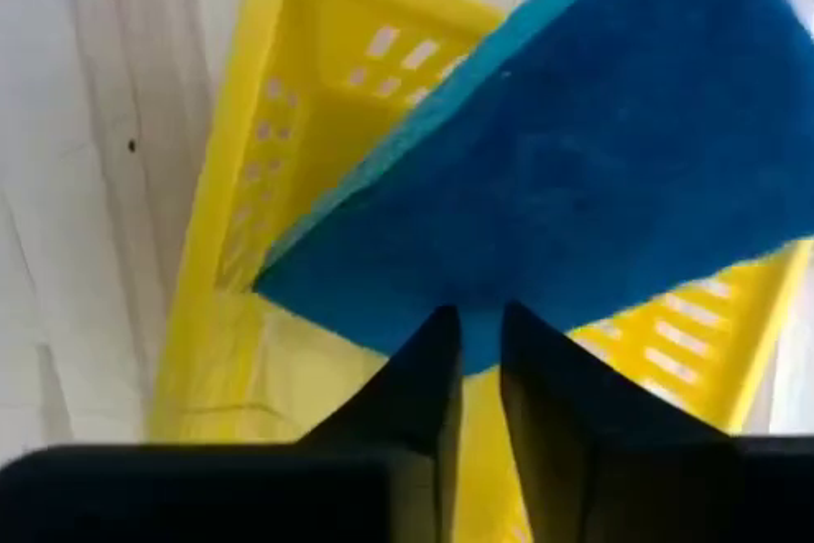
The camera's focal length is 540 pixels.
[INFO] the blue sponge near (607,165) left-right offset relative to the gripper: 1.6 centimetres to the right.
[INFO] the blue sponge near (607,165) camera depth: 8.6 centimetres.
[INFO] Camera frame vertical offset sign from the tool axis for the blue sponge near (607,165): Up.
